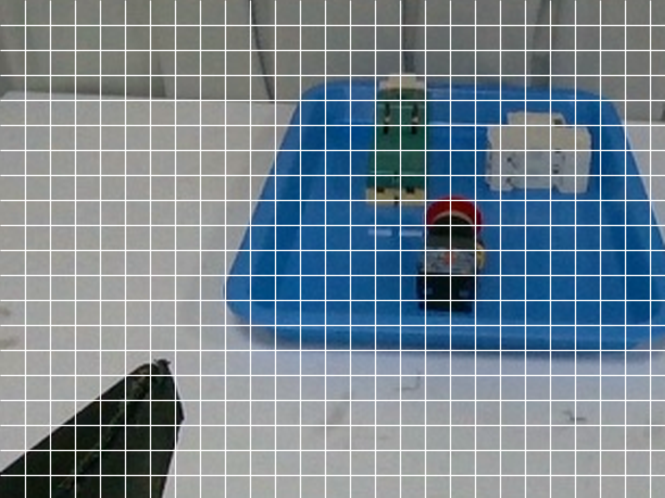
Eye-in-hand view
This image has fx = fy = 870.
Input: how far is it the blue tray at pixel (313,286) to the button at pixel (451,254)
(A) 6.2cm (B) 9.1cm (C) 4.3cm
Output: B
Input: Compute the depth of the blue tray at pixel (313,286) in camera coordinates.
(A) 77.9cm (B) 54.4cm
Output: B
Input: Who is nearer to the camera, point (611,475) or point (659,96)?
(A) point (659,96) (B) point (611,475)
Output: B
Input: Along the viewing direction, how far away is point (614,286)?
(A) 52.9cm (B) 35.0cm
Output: A
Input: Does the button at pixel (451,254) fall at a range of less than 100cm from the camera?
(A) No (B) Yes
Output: B
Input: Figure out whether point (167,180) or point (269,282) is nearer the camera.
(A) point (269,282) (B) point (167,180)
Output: A
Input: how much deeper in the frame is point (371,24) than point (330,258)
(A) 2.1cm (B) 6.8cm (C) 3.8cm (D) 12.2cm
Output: D
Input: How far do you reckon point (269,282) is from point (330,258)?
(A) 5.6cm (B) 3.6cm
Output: A
